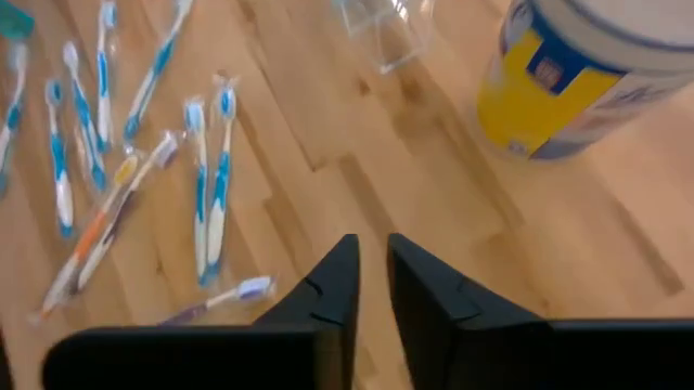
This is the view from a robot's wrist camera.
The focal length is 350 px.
What's the z-distance of the spot at x=38, y=202 from the camera? No need to be exact. Spell it out.
=> three hundred eighty-one millimetres
What is the distance between the camera and the spot at x=60, y=232? No need to be exact. Spell it out.
=> three hundred seventy millimetres
Give me the direct distance from the spot at x=198, y=37 to the spot at x=213, y=141. No need to be exact. Spell it out.
=> one hundred twenty-seven millimetres
